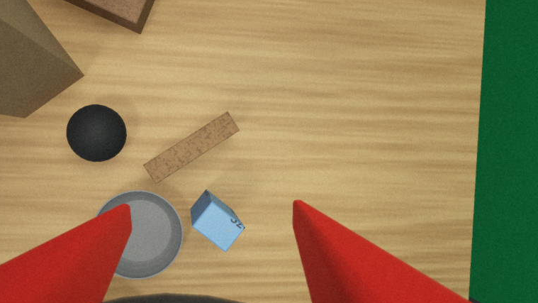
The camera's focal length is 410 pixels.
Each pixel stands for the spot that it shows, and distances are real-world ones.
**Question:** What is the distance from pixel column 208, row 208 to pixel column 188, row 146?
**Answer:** About 5.0 cm

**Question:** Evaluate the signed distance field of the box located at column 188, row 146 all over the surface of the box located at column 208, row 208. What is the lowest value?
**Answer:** About 2.5 cm

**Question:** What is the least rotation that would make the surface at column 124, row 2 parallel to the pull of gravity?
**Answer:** About 90 degrees

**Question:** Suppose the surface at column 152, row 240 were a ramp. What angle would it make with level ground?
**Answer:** About 0 degrees

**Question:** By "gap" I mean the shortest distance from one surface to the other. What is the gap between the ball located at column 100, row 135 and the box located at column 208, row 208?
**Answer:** About 6.6 cm

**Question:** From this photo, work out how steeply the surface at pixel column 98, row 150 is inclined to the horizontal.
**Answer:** About 39 degrees

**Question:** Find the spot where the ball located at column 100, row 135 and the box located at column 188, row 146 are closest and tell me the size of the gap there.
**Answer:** About 1.9 cm

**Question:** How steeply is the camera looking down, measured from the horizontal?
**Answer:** About 78 degrees

